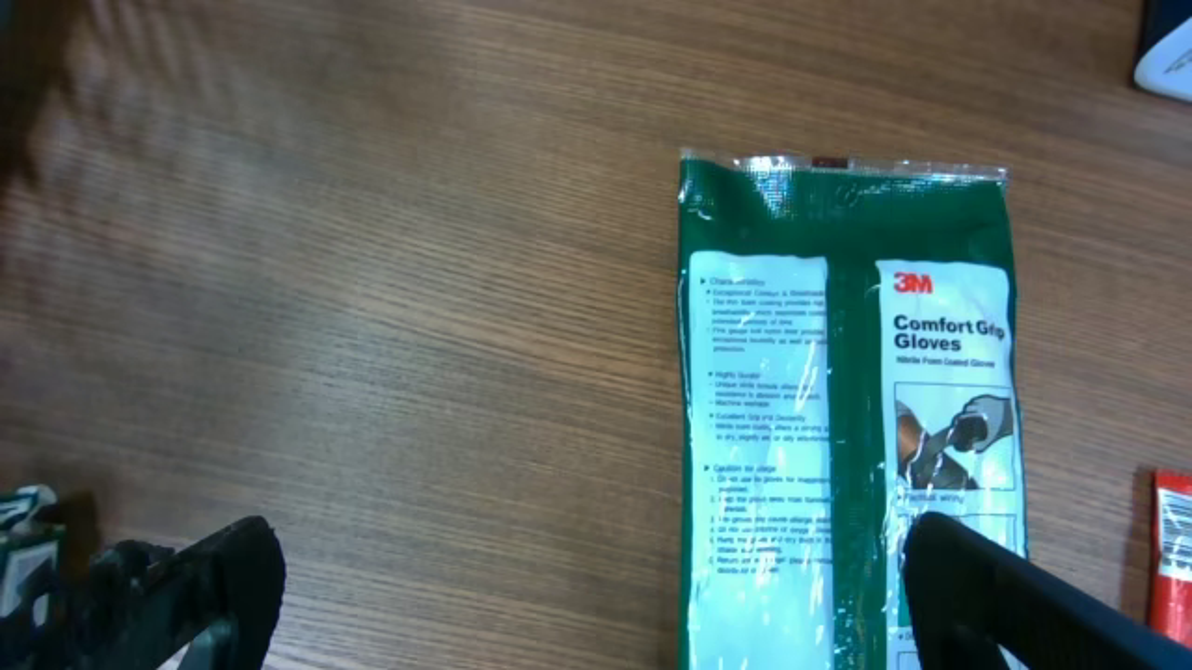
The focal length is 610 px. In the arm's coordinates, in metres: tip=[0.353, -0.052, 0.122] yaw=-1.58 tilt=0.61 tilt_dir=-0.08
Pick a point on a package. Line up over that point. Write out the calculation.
Package: pixel (846, 257)
Going straight down, the gripper lands at: (577, 478)
Offset right in the image ≈ 0.102 m
Offset up in the image ≈ 0.085 m
Image right, in the arm's axes = (cos(yaw), sin(yaw)) = (cos(-1.58), sin(-1.58)) = (-0.009, -1.000)
Image up, in the arm's axes = (-sin(yaw), cos(yaw)) = (1.000, -0.009)
Move = offset right * image right + offset up * image up = 0.102 * (-0.009, -1.000) + 0.085 * (1.000, -0.009) = (0.084, -0.103) m
Goal = tip + move = (0.353, -0.052) + (0.084, -0.103) = (0.437, -0.155) m
Distance to move = sqrt(0.084^2 + (-0.103)^2) = 0.133 m
Lined up before the move (within 0.02 m)? 0.133 >= 0.02, so no
